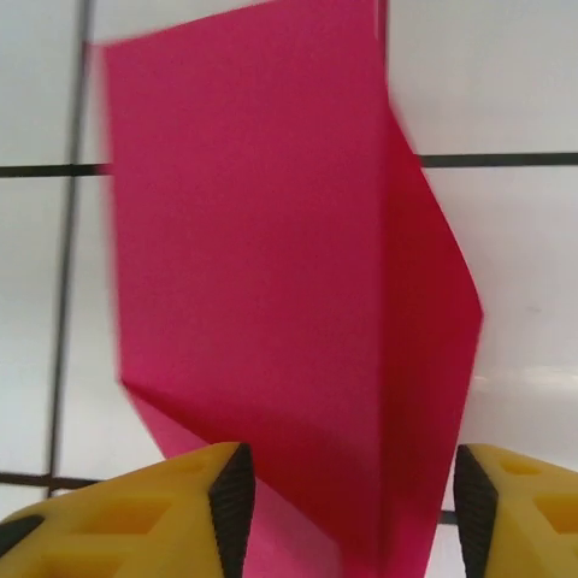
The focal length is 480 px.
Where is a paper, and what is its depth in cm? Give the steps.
Pixel: (299, 310)
Opposite edges: (118, 301), (471, 282)
Apparent span = √((471 − 118)² + (301 − 282)²) = 354 px
Real span ≈ 10.8 cm
Distance = focal length × real span / apparent span = 480 × 10.8 / 354 = 14.6 cm
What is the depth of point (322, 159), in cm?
14.0
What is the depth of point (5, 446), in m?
0.15
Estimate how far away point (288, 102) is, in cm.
14.4
